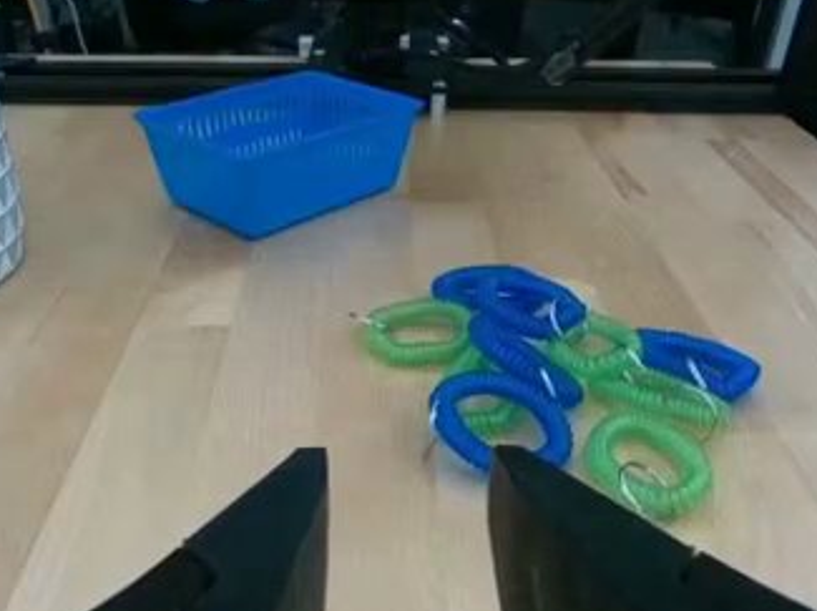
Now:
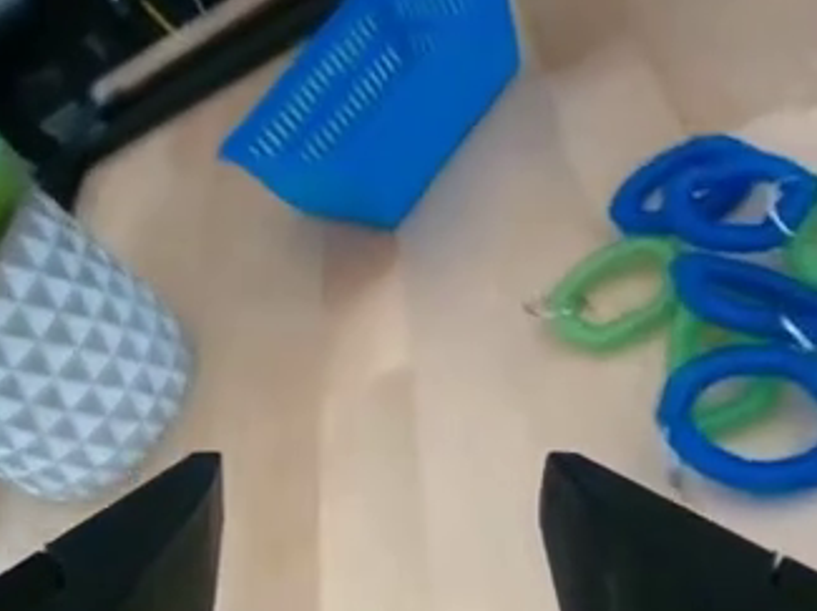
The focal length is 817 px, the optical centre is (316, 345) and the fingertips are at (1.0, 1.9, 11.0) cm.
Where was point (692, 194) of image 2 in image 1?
[497, 293]
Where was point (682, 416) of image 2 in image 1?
[449, 403]
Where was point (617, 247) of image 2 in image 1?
[432, 302]
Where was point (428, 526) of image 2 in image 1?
[207, 430]
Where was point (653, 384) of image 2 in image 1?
[430, 385]
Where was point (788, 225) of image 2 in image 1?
[559, 324]
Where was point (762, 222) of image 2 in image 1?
[543, 317]
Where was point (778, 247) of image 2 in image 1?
[544, 339]
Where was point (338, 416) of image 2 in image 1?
[149, 338]
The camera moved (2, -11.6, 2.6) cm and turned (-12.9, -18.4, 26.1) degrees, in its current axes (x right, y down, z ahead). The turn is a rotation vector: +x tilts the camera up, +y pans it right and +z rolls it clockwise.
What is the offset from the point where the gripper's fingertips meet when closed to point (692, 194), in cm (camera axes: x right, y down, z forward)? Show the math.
Same point in image 1: (497, 293)
Lens distortion: small
With the camera's turn undone = (497, 293) rotated by (12.9, 18.4, -26.1) degrees = (717, -70)
Parallax in y = -70 − 194 = -264 px
Pixels from centre = -70 − 345 = -415 px
Depth = (focal length × move down − pixels from centre × move ahead) / parallax = (817 × (-11.6) − (-415) × 2.6) / (-264) = (-9477.2 − (-1079)) / (-264) = -8398.2 / (-264) = 31.8 cm
Right of the camera ≈ 14.8 cm
Down from the camera ≈ -5.9 cm
Offset = (right, down, depth) − fingertips = (14.8, -5.9, 31.8) − (1.0, 1.9, 11.0) = (13.8, -7.8, 20.8) cm
Would closing now pinch that exact spot? no
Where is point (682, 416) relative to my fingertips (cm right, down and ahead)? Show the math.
Same point in image 1: (449, 403)
Lens distortion: small
With the camera's turn undone = (449, 403) rotated by (12.9, 18.4, -26.1) degrees = (710, 80)
Parallax in y = 80 − 416 = -336 px
Pixels from centre = 80 − 345 = -265 px
Depth = (focal length × move down − pixels from centre × move ahead) / parallax = (817 × (-11.6) − (-265) × 2.6) / (-336) = (-9477.2 − (-689)) / (-336) = -8788.2 / (-336) = 26.2 cm
Right of the camera = (x − centre x) × depth / focal length = (682 − 316) × 26.2 / 817 = 11.7 cm
Down from the camera = (y − centre y) × depth / focal length = (416 − 345) × 26.2 / 817 = 2.3 cm
Offset = (right, down, depth) − fingertips = (11.7, 2.3, 26.2) − (1.0, 1.9, 11.0) = (10.7, 0.4, 15.2) cm
Would closing now pinch that exact spot? no
